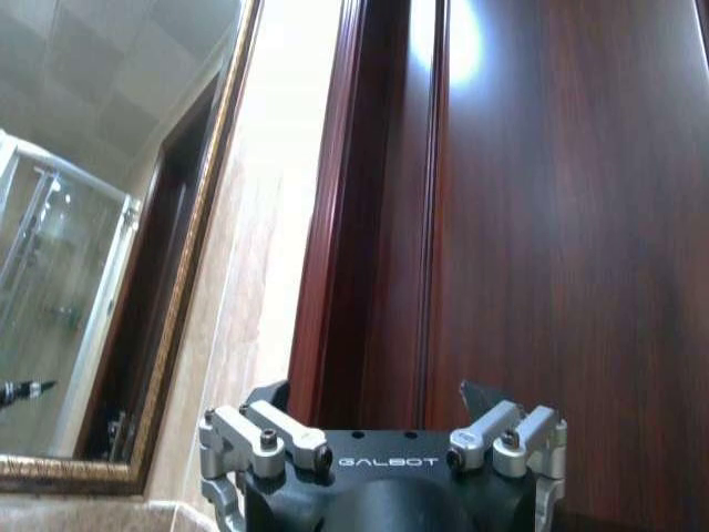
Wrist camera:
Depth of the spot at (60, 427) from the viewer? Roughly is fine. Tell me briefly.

Somewhere near 53 centimetres.

